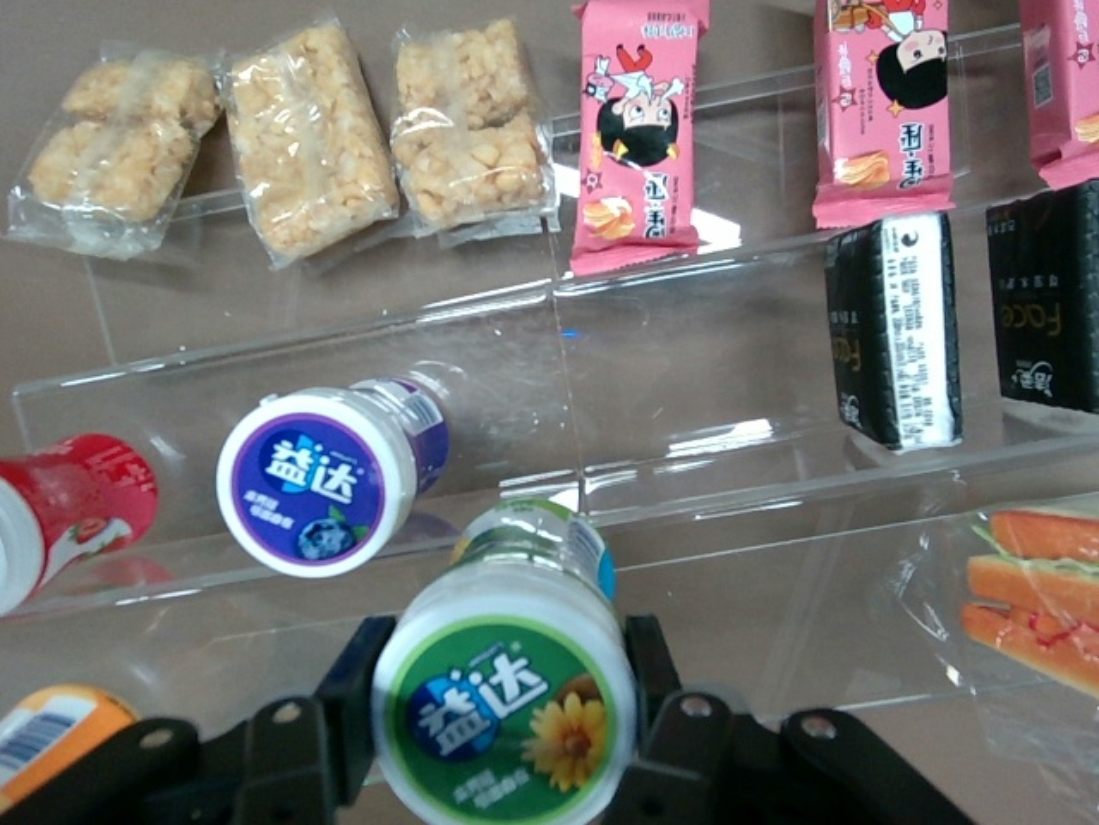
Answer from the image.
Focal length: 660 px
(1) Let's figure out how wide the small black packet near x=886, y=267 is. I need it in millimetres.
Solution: The small black packet near x=886, y=267: about 43 millimetres.
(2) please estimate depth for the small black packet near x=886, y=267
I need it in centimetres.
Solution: The depth is 20.3 centimetres.
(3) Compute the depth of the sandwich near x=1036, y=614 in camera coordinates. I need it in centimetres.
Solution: 18.5 centimetres from the camera.
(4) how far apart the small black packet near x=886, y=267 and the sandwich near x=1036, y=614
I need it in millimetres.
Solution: My estimate is 109 millimetres.
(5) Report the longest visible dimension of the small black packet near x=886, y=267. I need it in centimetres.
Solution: It's about 7.3 centimetres long.
